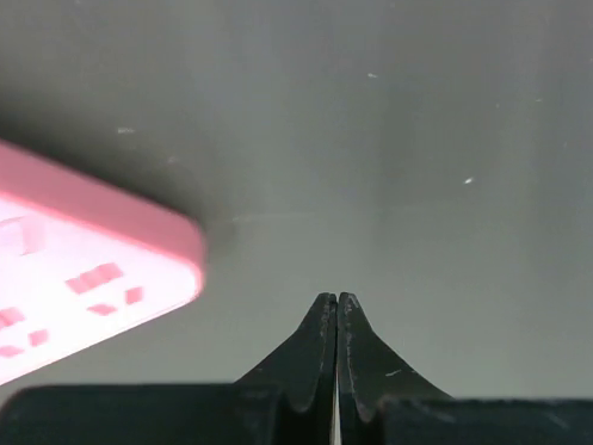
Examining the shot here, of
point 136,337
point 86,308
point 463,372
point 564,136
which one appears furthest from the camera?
point 463,372

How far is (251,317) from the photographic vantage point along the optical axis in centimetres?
22.8

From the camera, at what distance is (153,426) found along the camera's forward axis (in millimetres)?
33

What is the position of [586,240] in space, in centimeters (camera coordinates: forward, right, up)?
(22.7, 14.9, -0.9)

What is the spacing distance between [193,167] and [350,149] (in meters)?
0.066

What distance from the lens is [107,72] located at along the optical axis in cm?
18.1

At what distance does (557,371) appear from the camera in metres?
0.261

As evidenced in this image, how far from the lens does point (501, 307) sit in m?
0.239

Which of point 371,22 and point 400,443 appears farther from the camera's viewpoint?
point 371,22

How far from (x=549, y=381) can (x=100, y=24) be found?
291mm

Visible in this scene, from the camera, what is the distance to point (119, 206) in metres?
0.174

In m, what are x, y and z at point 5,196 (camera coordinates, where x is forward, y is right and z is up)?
(0.152, -0.090, 0.008)

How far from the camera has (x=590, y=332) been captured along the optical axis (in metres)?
0.251

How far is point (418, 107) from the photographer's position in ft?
0.639

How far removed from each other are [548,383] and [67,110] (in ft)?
0.943

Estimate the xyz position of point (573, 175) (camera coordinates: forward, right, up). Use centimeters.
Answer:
(21.2, 13.2, 2.2)

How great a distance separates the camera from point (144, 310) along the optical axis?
0.606 feet

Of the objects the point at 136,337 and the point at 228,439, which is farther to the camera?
the point at 136,337

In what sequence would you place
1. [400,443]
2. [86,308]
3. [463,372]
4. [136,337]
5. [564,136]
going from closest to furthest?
1. [400,443]
2. [86,308]
3. [564,136]
4. [136,337]
5. [463,372]

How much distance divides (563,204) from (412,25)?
0.115m

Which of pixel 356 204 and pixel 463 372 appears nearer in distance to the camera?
pixel 356 204

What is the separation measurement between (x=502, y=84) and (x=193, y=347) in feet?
0.616

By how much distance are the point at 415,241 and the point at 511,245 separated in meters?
0.050
